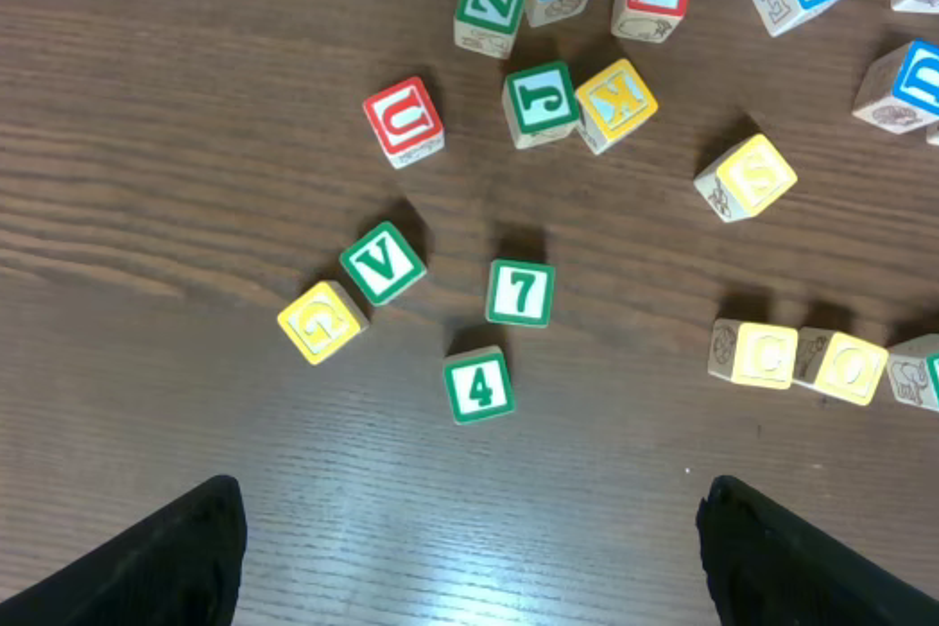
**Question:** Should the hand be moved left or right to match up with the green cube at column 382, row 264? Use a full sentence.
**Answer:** Relative to the end effector, the green cube at column 382, row 264 falls on the left.

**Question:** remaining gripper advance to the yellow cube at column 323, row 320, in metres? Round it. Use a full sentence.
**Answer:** Projected onto the approach axis, the distance from the fingertips to the yellow cube at column 323, row 320 comes to 0.18 metres.

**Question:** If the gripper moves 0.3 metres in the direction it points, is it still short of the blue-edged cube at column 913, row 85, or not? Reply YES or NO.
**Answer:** NO.

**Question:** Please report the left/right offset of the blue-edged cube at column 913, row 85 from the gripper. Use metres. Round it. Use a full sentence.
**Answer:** Relative to the jaws, the side-to-side position of the blue-edged cube at column 913, row 85 is 0.22 metres to the right.

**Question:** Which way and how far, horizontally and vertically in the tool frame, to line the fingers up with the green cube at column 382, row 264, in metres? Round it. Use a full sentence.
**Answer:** Aligning the claw with the green cube at column 382, row 264 in gripper coordinates takes 0.04 metres to the left and 0.03 metres down.

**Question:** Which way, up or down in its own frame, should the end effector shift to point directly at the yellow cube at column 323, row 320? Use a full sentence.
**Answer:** In the tool frame, pointing straight at the yellow cube at column 323, row 320 requires the gripper to move down.

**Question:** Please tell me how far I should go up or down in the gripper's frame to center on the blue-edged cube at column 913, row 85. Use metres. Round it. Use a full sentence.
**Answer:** In the end effector's frame, the vertical correction needed to align with the blue-edged cube at column 913, row 85 is 0.04 metres up.

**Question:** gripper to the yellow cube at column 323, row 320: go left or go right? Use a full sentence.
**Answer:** Relative to the gripper, the yellow cube at column 323, row 320 is on the left.

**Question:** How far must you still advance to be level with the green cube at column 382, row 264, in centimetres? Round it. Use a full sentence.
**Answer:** Only counting the approach direction, the green cube at column 382, row 264 is forward of the fingertip plane by 19 centimetres.

